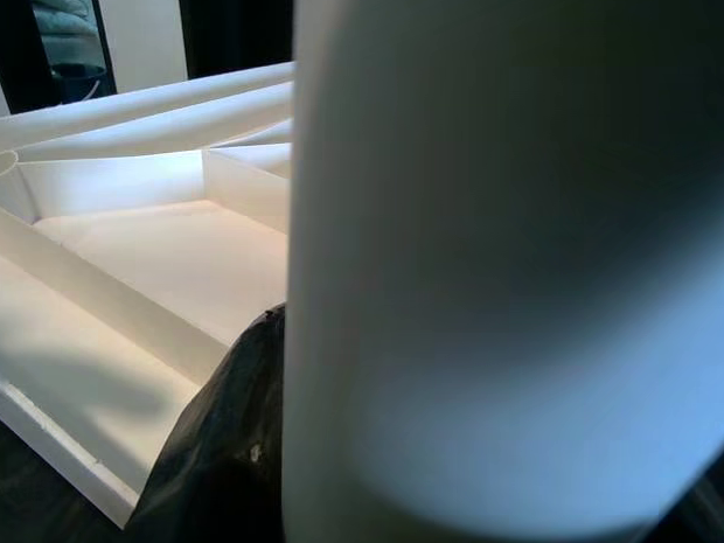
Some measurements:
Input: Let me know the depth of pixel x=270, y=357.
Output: 71 mm
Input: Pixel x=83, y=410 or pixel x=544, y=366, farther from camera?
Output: pixel x=83, y=410
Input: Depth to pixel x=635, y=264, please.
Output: 54 mm
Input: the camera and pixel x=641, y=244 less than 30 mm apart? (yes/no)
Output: no
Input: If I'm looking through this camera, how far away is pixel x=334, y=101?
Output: 62 mm
